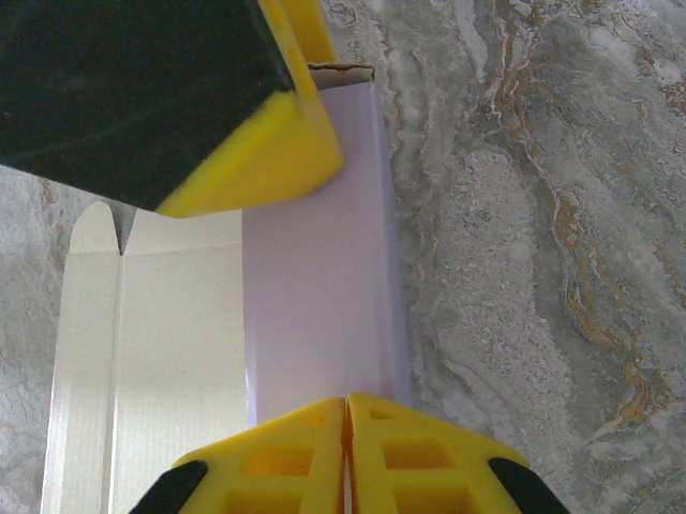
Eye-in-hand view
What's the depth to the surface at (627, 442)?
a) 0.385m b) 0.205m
b
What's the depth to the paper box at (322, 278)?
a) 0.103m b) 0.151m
a
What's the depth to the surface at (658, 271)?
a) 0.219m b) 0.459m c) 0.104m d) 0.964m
a
